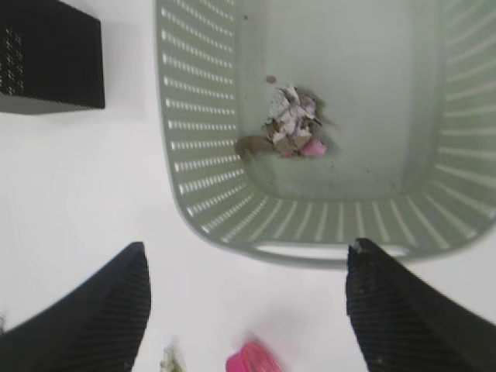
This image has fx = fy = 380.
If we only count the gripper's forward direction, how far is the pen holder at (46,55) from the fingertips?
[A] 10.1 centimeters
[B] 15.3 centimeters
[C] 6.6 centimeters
B

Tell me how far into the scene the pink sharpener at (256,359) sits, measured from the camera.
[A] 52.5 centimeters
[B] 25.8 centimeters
B

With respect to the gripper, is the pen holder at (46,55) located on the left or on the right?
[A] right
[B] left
B

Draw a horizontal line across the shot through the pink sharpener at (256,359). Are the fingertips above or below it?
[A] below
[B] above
B

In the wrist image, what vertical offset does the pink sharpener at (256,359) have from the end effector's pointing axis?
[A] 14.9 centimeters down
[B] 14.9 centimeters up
A

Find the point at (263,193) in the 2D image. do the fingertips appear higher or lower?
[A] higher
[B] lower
B

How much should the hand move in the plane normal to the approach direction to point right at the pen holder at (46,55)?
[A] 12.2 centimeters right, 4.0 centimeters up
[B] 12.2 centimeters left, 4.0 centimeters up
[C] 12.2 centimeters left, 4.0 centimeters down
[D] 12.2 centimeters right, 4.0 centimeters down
B

